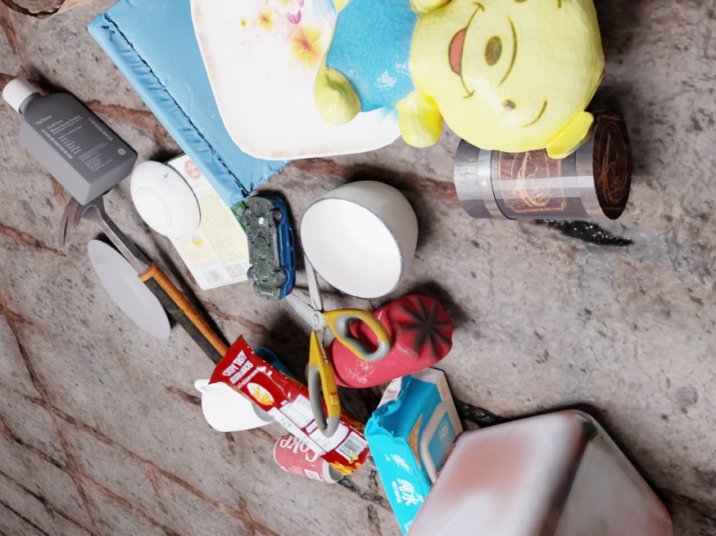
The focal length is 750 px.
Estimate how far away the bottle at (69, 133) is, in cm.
92.5
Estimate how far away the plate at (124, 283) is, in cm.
108.0
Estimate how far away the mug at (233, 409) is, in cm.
101.5
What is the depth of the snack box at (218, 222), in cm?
90.1
